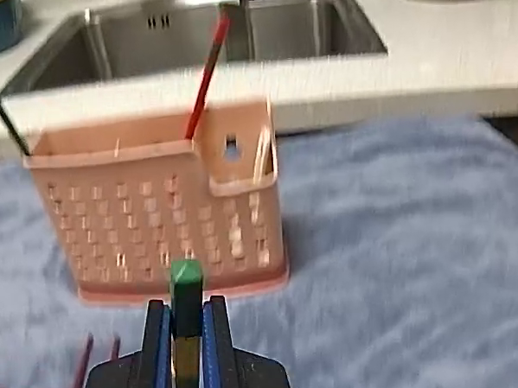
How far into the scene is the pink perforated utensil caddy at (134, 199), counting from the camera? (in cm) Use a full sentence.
The pink perforated utensil caddy at (134, 199) appears at a camera distance of 38.9 cm.
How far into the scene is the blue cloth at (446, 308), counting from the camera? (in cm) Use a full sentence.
The blue cloth at (446, 308) appears at a camera distance of 36.7 cm.
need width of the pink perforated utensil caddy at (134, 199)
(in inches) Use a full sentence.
The pink perforated utensil caddy at (134, 199) is approximately 7.0 in in width.
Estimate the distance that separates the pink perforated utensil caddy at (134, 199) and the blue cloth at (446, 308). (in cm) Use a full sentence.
The distance of the pink perforated utensil caddy at (134, 199) from the blue cloth at (446, 308) is about 25.0 cm.
